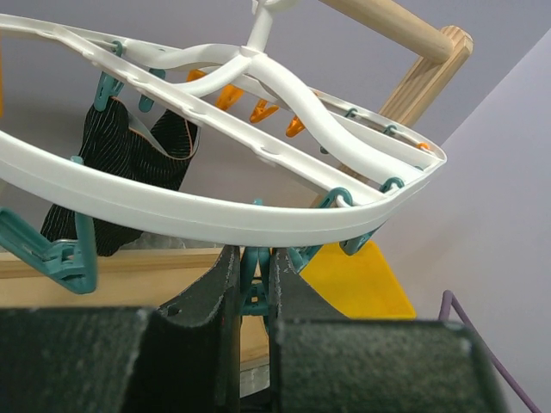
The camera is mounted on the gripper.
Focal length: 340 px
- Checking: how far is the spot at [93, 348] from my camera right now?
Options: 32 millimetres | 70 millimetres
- 32 millimetres
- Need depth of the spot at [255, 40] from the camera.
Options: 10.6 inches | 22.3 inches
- 10.6 inches
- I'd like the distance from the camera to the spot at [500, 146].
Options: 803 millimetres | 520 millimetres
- 803 millimetres
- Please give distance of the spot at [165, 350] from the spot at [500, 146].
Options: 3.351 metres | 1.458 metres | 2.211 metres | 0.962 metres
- 0.962 metres
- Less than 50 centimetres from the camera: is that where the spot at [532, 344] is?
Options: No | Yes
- No
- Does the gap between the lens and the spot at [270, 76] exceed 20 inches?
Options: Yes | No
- No
